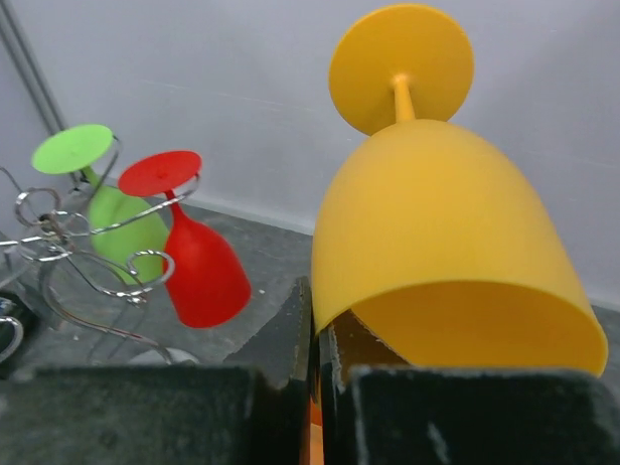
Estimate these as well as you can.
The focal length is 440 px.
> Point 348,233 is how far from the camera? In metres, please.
0.113 metres
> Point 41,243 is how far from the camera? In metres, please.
0.377 metres
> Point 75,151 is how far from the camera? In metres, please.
0.418 metres
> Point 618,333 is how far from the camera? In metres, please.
0.650 metres
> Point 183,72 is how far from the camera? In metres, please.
0.712 metres
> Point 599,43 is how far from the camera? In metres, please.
0.481 metres
